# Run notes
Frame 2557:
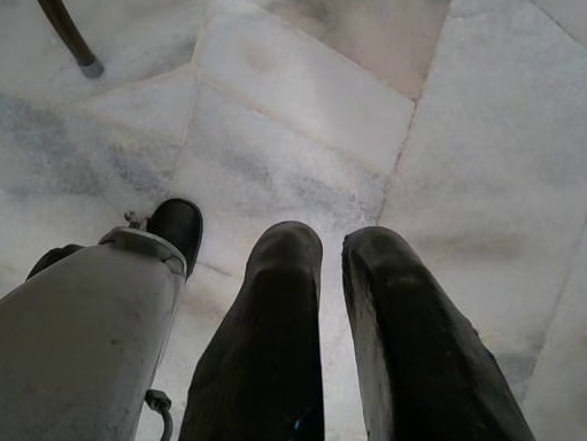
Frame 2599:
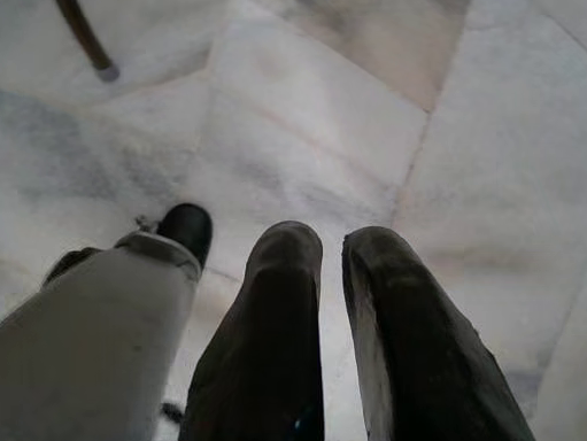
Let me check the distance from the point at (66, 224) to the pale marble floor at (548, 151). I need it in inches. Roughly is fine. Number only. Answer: 28
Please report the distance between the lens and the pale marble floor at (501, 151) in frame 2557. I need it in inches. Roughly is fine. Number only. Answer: 27
